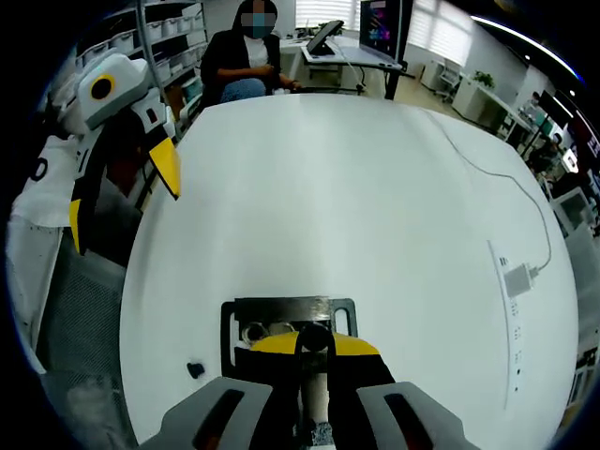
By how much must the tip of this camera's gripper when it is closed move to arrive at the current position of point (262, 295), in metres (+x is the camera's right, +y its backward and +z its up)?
(-0.052, -0.072, 0.002)

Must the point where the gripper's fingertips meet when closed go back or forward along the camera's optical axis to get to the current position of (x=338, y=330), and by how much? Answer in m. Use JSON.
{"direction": "forward", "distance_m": 0.054}

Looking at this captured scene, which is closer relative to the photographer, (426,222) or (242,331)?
(242,331)

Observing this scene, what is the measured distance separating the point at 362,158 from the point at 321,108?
0.19 meters

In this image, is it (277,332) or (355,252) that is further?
(355,252)

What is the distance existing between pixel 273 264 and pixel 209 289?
7.9 cm

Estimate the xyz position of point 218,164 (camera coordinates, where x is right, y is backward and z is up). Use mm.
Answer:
(-147, -289, 122)

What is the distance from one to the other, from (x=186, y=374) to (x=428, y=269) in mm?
309

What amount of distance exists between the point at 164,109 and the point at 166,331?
0.23 m

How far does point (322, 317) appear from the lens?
14.7 centimetres

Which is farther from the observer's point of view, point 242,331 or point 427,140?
point 427,140

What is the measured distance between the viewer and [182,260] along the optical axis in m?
0.21

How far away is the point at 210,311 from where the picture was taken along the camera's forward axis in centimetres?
18.7

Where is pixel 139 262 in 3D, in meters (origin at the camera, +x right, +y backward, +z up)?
(-0.241, -0.208, -0.035)

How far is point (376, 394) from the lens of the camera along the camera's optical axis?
47 mm

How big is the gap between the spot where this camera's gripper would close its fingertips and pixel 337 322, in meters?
0.07

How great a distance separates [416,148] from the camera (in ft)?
1.05

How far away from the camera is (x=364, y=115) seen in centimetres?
36.6

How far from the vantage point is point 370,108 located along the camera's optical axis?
389 millimetres

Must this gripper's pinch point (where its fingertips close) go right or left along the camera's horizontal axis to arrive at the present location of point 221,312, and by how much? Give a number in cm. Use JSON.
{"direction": "left", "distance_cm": 9.3}

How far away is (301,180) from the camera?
27.0cm

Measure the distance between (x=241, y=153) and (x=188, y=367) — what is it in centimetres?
31.8

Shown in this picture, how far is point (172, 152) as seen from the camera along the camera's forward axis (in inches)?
4.39

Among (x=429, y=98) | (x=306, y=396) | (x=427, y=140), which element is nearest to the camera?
(x=306, y=396)

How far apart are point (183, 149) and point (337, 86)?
259.3 cm

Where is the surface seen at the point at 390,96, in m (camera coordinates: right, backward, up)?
(0.292, -0.531, 0.506)

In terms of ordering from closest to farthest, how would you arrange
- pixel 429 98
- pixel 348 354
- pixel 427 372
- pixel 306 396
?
pixel 348 354
pixel 306 396
pixel 427 372
pixel 429 98
